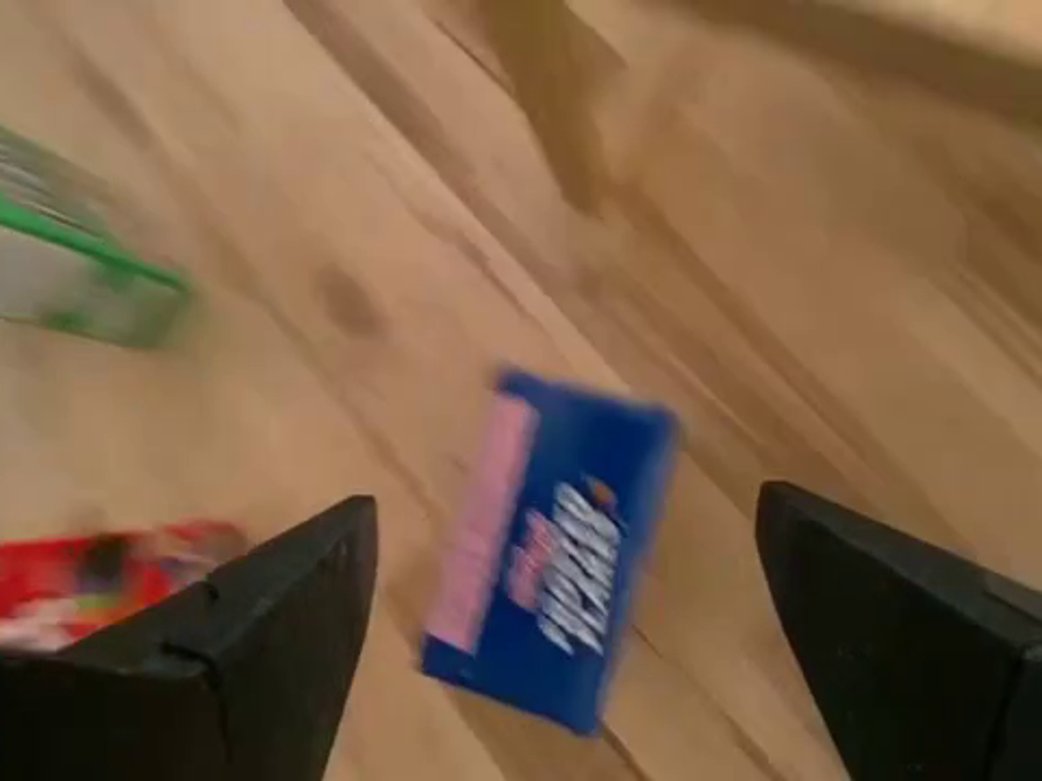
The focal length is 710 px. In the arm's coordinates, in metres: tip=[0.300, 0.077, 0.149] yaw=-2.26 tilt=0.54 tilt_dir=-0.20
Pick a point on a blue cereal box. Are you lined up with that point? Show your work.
Blue cereal box: at (552, 549)
Where the gripper would land: (621, 494)
Gap right in the picture ~ -0.018 m
Gap up in the picture ~ -0.013 m
Picture right, in the arm's axes = (cos(yaw), sin(yaw)) = (cos(-2.26), sin(-2.26)) = (-0.636, -0.772)
Picture up, in the arm's axes = (-sin(yaw), cos(yaw)) = (0.772, -0.636)
Move = gap right * picture right + gap up * picture up = -0.018 * (-0.636, -0.772) + (-0.013) * (0.772, -0.636) = (0.001, 0.022) m
Target = tip + move = (0.300, 0.077) + (0.001, 0.022) = (0.301, 0.099) m
Distance to move = sqrt(0.001**2 + 0.022**2) = 0.022 m
Lined up (within 0.02 m)? 0.022 >= 0.02, so no
